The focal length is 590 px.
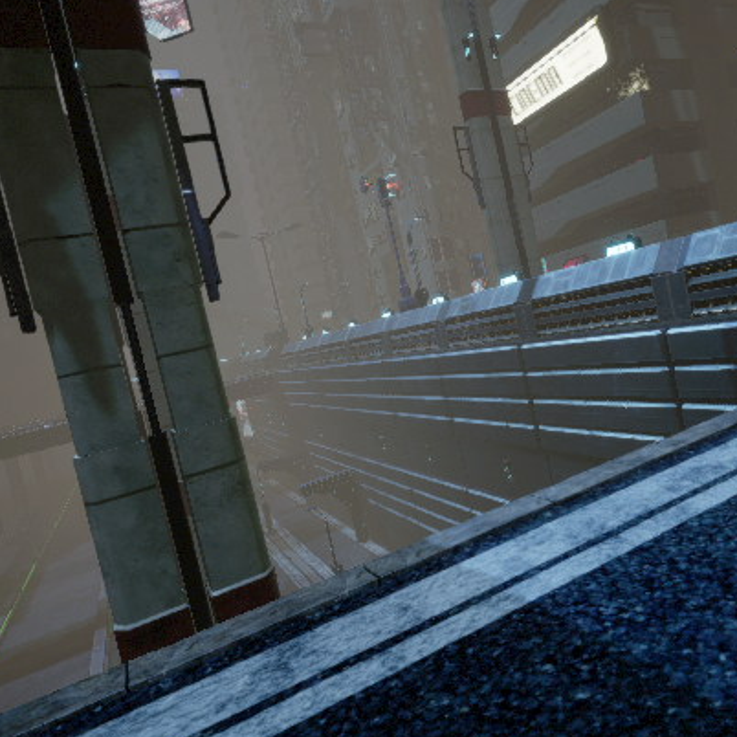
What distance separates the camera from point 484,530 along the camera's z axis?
11.5 ft

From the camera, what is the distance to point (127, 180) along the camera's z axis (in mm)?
8597

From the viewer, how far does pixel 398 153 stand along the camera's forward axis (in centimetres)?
5291

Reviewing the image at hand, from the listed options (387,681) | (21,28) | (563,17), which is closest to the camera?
(387,681)

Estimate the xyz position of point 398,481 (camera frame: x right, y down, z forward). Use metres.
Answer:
(1.81, 6.13, 32.33)

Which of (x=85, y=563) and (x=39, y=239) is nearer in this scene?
(x=39, y=239)

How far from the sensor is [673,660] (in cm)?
196

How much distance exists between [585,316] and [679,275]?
3513 millimetres

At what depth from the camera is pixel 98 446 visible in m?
8.44

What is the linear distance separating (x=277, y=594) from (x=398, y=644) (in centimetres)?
730

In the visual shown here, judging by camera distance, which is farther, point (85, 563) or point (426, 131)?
point (85, 563)

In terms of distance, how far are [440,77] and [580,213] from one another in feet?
101

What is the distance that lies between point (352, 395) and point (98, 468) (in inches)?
1098

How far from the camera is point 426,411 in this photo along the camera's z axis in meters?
27.2

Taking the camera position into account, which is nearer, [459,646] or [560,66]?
[459,646]

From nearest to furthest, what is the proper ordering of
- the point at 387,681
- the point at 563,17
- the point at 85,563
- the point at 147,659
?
the point at 387,681 < the point at 147,659 < the point at 563,17 < the point at 85,563

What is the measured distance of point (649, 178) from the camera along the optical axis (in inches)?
1030

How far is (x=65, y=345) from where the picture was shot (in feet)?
27.3

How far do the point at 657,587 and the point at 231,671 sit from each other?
1.93 m

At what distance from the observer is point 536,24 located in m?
32.2

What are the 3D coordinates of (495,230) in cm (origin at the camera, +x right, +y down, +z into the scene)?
(535, -575, 2369)

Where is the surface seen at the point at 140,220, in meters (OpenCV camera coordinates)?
(-3.19, -2.11, 8.64)

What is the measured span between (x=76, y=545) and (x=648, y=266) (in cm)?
6459
